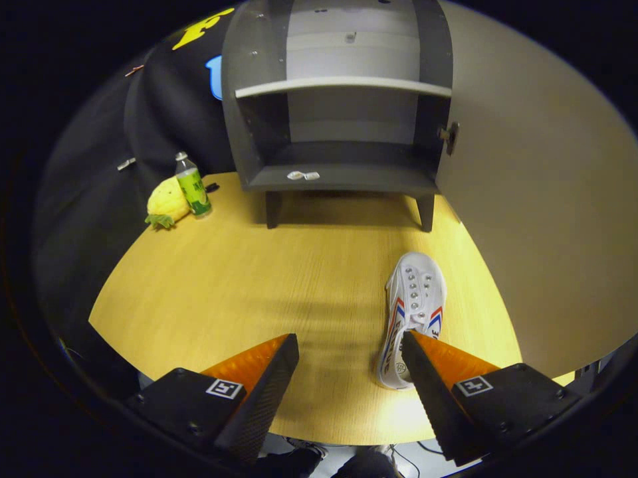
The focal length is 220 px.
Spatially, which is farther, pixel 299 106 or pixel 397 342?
pixel 299 106

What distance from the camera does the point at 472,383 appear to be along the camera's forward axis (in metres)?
0.052

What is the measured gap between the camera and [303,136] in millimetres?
571

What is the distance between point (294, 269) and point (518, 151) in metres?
0.372

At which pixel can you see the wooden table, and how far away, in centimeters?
(239, 285), 35.8 centimeters

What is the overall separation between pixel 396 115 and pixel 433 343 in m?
0.609

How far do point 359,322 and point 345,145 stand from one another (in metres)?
0.487

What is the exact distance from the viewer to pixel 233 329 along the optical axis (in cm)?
29.4

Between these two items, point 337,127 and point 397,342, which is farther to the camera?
point 337,127

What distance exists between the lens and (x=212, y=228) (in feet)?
1.622

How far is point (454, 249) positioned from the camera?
362mm

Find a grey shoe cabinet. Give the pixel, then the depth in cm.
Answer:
(339,113), 50.6 cm

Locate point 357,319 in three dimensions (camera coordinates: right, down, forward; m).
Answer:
(0.053, 0.133, 0.288)

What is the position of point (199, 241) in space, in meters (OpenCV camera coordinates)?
(-0.284, 0.005, 0.461)

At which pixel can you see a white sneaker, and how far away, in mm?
[412,306], 233 mm

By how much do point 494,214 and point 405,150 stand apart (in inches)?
15.42

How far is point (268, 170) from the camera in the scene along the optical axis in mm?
421

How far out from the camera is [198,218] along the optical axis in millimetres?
526

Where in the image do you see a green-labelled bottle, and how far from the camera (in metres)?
[192,186], 0.463 metres

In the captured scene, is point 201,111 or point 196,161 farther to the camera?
point 196,161

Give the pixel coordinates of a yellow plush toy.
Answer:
(166, 203)

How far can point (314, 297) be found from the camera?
1.076 ft
